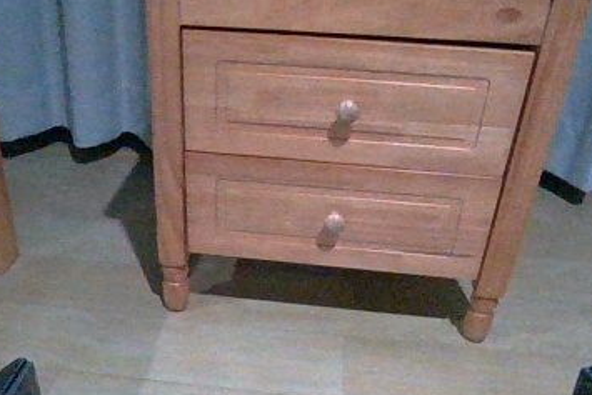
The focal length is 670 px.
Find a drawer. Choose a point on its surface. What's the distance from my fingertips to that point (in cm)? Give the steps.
Where the fingertips would meet: at (301, 389), depth: about 10.2 cm
Drawer: at (294, 97), depth: about 72.2 cm
Forward = object depth - fingertip depth = 72.2 - 10.2 = 62.0 cm
Right of the fingertips: about 4.7 cm
Down from the fingertips: about -18.6 cm
Total distance = sqrt(forward^2 + right^2 + down^2) = sqrt(62.0^2 + 4.7^2 + (-18.6)^2) = 64.9 cm
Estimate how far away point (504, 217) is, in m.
0.750
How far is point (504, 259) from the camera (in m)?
0.782
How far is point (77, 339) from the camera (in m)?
0.853
